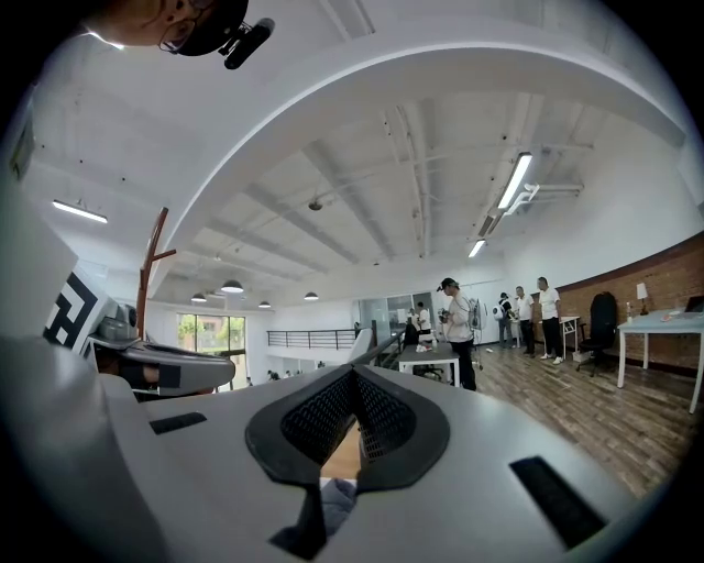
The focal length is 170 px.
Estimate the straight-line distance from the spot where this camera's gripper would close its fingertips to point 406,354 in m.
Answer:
2.489

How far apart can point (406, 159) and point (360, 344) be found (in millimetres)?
4813

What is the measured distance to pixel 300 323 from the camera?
6.586 meters

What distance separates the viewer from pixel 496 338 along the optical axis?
417.4cm

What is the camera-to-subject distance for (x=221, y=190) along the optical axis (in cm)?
82.7

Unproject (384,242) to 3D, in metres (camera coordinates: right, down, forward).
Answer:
(0.913, -1.238, 4.885)

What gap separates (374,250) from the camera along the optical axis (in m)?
5.456

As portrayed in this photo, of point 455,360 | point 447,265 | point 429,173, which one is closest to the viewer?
point 455,360

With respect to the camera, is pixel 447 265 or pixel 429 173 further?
pixel 447 265

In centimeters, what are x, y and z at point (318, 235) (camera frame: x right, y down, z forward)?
(-93.4, -124.7, 420.1)

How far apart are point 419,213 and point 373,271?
311.1 cm

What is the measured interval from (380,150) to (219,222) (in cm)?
367.0

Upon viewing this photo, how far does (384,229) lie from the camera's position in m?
4.170

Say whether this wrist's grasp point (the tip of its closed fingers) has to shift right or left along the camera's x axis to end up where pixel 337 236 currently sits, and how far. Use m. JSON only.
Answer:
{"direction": "left", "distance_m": 0.472}

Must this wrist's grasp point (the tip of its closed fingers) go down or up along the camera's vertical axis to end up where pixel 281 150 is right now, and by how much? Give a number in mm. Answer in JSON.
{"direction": "up", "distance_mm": 734}

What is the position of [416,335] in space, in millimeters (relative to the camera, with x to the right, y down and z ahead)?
(1275, 1078, 3212)

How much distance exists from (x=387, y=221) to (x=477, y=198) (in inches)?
82.04

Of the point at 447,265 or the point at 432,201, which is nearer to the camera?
the point at 432,201

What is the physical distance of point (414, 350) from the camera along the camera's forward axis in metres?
2.451

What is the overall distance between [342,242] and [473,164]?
3724 mm

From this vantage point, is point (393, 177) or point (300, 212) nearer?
point (393, 177)

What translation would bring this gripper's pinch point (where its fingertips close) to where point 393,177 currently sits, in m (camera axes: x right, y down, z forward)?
(0.670, -1.854, 2.401)

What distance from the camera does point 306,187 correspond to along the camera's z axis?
2658mm

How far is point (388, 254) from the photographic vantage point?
18.245ft

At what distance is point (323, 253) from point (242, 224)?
259.7cm

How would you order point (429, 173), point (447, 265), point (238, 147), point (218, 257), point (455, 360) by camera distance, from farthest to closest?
point (447, 265), point (218, 257), point (429, 173), point (455, 360), point (238, 147)

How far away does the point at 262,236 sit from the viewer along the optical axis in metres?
3.998
